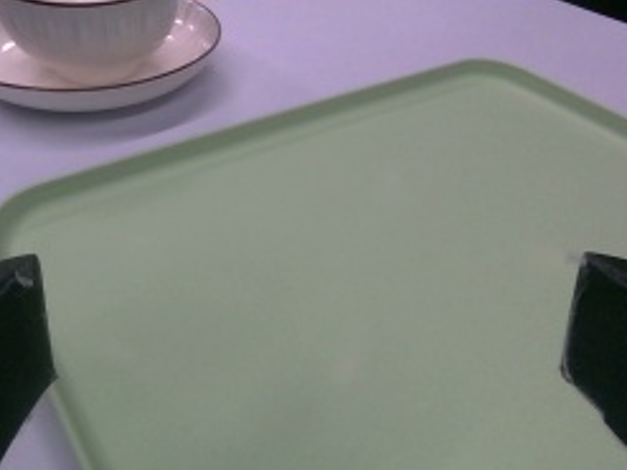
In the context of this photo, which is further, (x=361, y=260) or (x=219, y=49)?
(x=219, y=49)

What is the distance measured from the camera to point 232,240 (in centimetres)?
26.1

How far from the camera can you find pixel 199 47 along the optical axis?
38.0 cm

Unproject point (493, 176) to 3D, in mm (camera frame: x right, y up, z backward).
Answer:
(102, 33, -330)

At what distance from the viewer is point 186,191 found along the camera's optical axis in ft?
0.93

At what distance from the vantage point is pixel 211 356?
0.21 m

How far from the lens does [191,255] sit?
0.819 ft

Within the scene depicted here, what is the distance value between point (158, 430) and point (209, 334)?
45 mm

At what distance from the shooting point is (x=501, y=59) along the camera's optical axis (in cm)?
42.8

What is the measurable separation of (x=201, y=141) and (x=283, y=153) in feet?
0.16

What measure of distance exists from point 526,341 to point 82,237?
20.1 cm

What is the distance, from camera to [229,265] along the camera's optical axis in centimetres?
24.9

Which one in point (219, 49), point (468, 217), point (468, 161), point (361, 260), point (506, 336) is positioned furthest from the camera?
point (219, 49)

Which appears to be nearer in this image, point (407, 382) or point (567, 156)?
point (407, 382)

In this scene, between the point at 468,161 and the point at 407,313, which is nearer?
the point at 407,313

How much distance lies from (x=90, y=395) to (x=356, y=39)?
0.37 m

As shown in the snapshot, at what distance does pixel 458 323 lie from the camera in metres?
0.24

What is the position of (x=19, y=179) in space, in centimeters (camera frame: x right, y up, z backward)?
(-15.7, 3.0, -27.9)

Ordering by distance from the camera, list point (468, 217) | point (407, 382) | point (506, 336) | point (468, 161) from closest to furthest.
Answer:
point (407, 382) < point (506, 336) < point (468, 217) < point (468, 161)

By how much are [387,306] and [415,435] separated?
60 millimetres

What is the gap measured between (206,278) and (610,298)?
0.587 feet

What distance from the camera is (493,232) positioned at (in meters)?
0.29

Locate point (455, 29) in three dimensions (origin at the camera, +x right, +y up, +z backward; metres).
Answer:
(0.125, 0.183, -0.508)
